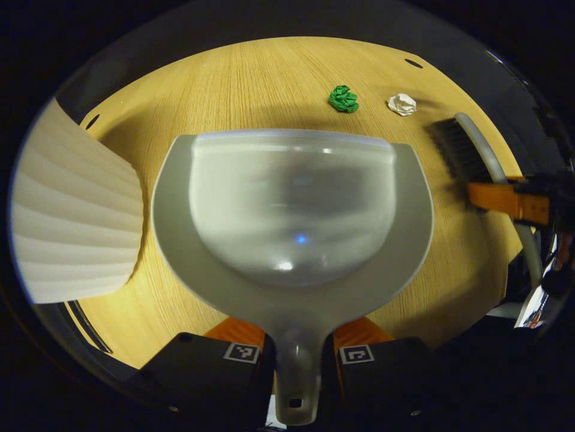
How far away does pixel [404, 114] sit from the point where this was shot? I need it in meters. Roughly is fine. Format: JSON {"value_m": 0.20}
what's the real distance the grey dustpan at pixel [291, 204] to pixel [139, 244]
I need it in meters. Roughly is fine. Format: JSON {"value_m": 0.15}
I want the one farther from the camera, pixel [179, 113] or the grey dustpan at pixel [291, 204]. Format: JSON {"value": "pixel [179, 113]"}
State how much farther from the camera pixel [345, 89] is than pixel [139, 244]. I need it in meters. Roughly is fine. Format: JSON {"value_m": 0.03}
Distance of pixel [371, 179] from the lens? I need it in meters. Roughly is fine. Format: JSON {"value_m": 0.15}
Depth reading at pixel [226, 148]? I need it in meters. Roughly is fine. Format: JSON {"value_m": 0.15}
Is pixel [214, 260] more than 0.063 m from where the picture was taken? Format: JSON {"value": true}
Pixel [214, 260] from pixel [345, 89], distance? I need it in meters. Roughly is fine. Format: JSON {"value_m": 0.25}
